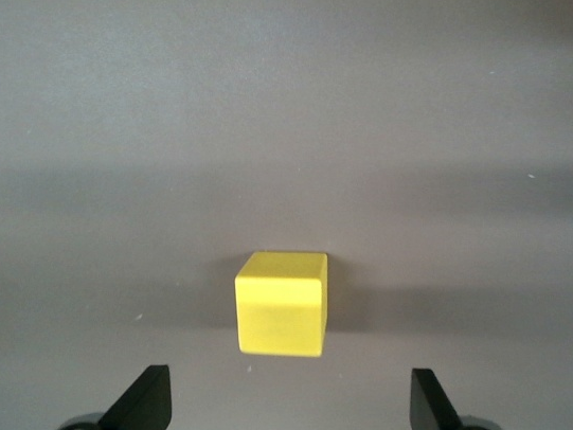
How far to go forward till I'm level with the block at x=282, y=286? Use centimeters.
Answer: 7 cm.
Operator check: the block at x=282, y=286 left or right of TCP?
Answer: Left.
